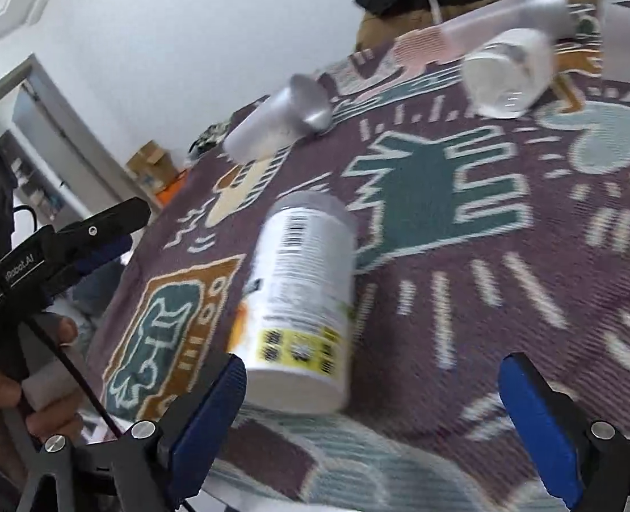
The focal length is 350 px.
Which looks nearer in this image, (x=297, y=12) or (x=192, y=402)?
(x=192, y=402)

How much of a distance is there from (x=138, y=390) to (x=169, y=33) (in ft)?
7.164

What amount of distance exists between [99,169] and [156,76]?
3.366 feet

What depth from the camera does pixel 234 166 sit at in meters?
0.537

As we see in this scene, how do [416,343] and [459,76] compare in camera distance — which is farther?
[459,76]

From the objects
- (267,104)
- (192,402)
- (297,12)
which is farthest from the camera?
(297,12)

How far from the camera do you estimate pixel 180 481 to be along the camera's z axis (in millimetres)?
66

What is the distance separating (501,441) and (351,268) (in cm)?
12.0

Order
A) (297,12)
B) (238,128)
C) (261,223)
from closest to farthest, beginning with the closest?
(261,223)
(238,128)
(297,12)

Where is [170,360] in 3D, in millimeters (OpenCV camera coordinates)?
(-132, 92, 287)

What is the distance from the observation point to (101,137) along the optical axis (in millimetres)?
2362

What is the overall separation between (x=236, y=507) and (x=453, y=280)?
18.5 centimetres

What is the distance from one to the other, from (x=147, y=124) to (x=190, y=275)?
8.066ft

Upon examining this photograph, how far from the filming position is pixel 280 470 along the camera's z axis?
16.4cm

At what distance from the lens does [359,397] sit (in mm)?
169

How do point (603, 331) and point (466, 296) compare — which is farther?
point (466, 296)

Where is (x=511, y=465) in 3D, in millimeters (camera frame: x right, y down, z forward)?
(76, 86, 107)

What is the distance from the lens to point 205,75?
1.900 meters

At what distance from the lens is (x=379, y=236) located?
0.243m

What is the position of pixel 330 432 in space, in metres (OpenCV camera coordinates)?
(0.005, 0.091, 0.165)

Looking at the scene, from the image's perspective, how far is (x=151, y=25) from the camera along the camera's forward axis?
5.451ft

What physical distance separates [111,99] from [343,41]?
5.940 feet

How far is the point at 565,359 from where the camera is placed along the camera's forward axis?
12.1cm
